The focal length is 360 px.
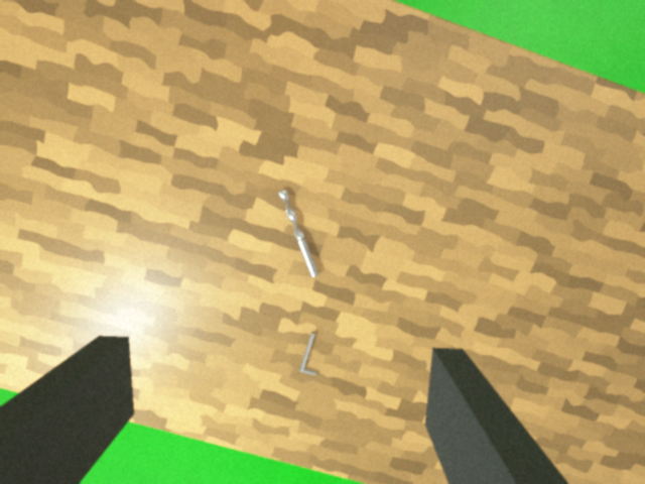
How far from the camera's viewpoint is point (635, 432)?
0.434m

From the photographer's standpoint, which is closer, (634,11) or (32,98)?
(32,98)

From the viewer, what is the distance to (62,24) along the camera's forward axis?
338 millimetres

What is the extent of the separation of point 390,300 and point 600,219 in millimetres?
237

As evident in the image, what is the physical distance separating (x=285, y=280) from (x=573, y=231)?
312mm

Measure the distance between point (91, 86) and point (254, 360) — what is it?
32.5 centimetres

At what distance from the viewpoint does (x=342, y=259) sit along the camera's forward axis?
387 mm

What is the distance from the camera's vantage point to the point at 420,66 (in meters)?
0.350

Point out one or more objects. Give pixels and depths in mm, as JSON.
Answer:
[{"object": "hex key", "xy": [306, 356], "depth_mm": 403}]

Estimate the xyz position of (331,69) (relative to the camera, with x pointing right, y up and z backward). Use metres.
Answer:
(0.008, 0.167, -0.349)

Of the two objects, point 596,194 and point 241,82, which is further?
point 596,194

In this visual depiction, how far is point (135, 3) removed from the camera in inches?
13.20

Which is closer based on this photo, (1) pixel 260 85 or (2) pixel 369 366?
(1) pixel 260 85

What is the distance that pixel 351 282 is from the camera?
0.392m

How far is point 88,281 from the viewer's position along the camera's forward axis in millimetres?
387

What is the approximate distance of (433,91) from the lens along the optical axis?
13.95 inches

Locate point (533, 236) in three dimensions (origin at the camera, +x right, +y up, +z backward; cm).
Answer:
(22.5, 0.6, -38.5)

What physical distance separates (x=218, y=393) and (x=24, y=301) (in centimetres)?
23.1
